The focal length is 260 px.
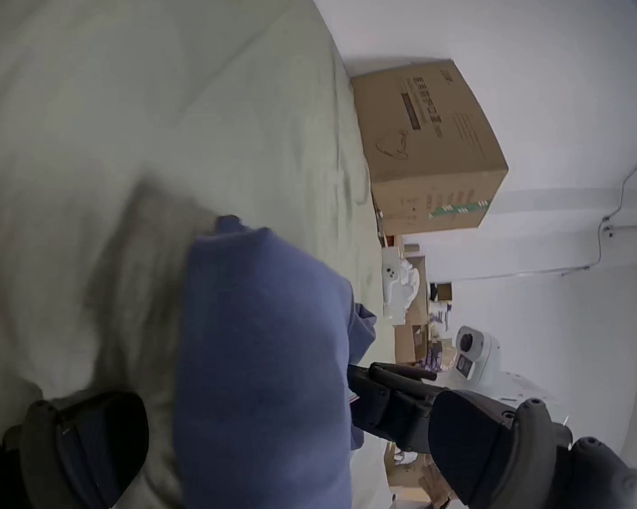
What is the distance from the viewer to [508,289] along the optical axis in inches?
101.06

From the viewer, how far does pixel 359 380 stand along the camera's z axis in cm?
17.0

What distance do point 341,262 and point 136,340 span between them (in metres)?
0.270

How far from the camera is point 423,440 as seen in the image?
13.7 centimetres

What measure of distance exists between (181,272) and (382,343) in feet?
2.243

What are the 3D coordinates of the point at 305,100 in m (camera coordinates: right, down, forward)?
(-0.011, -0.183, 0.271)

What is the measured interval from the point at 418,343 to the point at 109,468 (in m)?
1.967

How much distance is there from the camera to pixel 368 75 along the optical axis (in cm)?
97.2

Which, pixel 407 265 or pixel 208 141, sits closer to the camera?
pixel 208 141

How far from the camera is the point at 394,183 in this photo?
0.821m

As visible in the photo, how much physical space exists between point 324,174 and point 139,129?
0.790 feet

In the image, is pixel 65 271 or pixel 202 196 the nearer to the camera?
pixel 65 271

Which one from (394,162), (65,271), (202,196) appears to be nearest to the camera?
(65,271)

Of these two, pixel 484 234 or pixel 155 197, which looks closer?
pixel 155 197

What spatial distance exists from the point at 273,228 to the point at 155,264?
92 millimetres

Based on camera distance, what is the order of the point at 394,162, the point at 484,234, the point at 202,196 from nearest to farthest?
the point at 202,196, the point at 394,162, the point at 484,234

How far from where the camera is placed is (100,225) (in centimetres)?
6.0

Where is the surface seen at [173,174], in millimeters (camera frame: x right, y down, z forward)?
(-58, -34, 90)

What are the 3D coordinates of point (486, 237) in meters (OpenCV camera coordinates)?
(1.838, -0.213, 2.448)

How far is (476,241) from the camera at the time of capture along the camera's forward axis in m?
2.590

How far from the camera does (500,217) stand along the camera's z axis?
200.8 centimetres

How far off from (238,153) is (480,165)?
85.3cm

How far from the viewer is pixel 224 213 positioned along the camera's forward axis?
4.72 inches
